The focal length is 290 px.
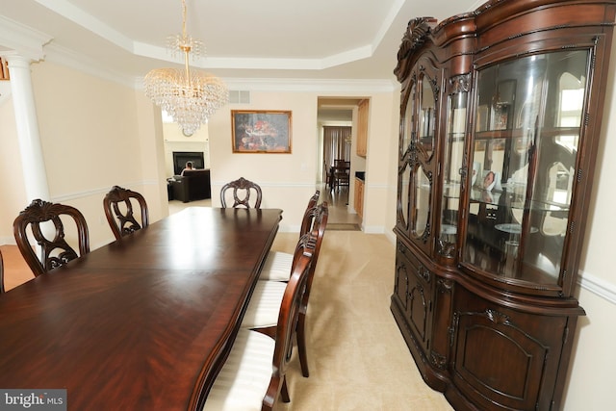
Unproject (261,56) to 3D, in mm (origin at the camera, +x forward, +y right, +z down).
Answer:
(3785, -616, -1970)

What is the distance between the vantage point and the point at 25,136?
279 cm

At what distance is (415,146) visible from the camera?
1909 millimetres

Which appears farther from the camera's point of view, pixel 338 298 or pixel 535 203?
pixel 338 298

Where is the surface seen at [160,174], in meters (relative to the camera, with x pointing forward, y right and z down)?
(4.68, -2.41, -0.50)

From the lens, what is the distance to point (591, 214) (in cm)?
128

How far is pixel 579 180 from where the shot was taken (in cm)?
115

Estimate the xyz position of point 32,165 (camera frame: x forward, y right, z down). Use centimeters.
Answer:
(285, -274, -40)

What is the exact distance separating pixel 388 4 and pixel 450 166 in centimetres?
171

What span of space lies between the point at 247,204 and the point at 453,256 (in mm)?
2214

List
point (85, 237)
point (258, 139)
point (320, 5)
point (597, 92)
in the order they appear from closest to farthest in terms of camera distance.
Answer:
point (597, 92) → point (85, 237) → point (320, 5) → point (258, 139)

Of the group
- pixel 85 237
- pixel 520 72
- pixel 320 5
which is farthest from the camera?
pixel 320 5

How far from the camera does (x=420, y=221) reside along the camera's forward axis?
192 cm

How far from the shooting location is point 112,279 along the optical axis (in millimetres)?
1364

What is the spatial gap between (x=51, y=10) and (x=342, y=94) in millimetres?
3403

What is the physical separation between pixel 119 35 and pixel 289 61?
6.39 feet

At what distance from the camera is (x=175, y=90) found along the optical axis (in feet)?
7.63

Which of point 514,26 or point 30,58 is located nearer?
point 514,26

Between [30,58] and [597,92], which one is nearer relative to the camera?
[597,92]

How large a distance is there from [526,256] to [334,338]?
1367mm

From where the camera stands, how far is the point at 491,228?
1.59 m

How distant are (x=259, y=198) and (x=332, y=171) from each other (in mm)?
6789

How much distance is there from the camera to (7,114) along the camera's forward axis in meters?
3.80
